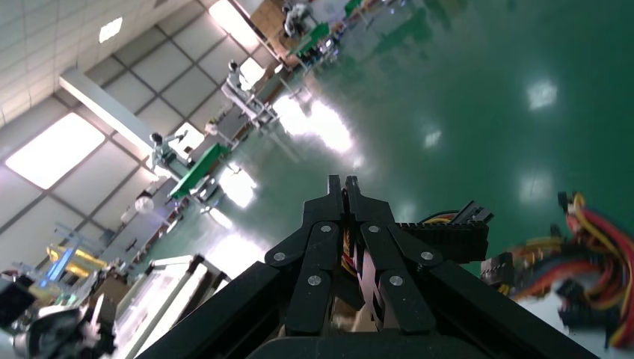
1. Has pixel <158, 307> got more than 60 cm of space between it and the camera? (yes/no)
Yes.
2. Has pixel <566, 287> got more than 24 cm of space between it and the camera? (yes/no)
Yes.
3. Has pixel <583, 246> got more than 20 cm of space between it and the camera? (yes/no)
Yes.
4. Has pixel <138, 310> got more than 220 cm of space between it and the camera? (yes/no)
No.
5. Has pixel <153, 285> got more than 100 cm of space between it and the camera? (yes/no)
Yes.
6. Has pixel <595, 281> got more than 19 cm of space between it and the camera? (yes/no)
Yes.
